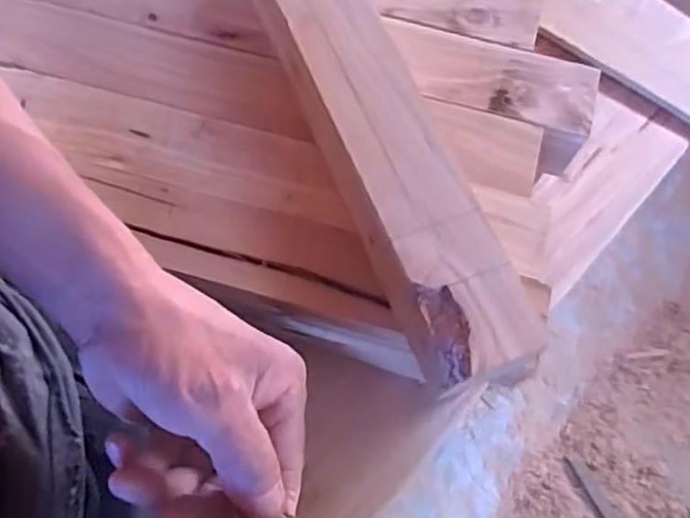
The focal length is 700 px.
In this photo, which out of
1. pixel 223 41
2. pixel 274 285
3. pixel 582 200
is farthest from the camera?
pixel 582 200

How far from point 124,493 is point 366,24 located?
320 mm

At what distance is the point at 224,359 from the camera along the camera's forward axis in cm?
28.8

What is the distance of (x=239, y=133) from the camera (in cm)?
48.6

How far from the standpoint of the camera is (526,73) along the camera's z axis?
20.87 inches

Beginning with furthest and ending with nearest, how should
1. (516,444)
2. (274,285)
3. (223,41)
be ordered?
(516,444) → (223,41) → (274,285)

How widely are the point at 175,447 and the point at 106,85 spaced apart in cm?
28.6

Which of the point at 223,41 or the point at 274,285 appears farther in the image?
the point at 223,41

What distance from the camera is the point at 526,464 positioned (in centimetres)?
108.2

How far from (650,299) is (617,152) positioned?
0.63 meters

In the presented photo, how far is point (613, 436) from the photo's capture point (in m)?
1.13

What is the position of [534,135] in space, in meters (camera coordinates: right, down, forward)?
(0.130, -0.084, 0.508)

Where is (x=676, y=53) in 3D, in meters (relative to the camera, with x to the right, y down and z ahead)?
(0.306, -0.189, 0.691)

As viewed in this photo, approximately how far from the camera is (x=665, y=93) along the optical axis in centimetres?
67.1

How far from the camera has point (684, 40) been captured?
702 millimetres

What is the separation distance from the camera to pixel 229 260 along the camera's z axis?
45.1cm

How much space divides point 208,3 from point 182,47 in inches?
1.68

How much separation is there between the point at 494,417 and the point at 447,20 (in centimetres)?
68.3

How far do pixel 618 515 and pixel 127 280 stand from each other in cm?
101.7

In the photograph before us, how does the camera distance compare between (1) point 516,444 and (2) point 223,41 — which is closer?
(2) point 223,41

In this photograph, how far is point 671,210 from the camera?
1.27 m

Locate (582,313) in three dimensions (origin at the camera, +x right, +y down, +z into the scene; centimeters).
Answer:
(37.1, 9.0, 113.4)

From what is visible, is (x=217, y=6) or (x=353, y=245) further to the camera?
(x=217, y=6)
